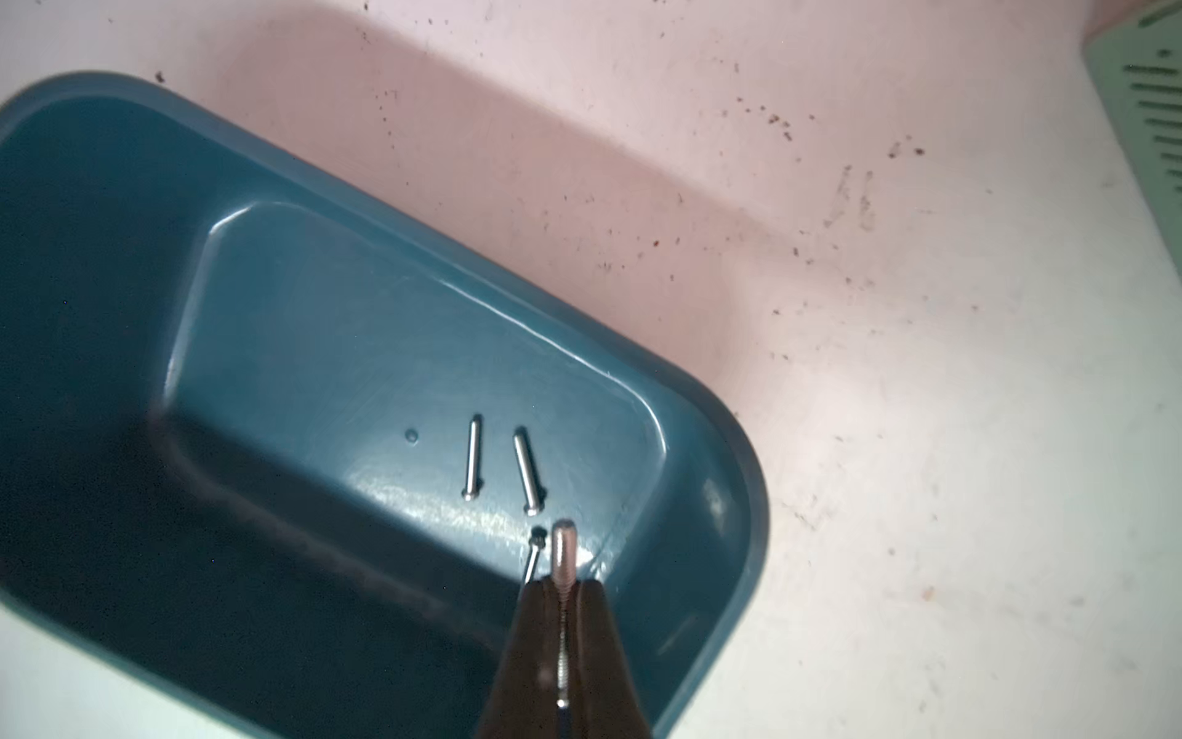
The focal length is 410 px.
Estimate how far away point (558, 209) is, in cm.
16.7
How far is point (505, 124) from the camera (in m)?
0.164
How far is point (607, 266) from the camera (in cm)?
17.0
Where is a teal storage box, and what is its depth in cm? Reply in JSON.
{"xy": [114, 255], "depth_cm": 15.7}
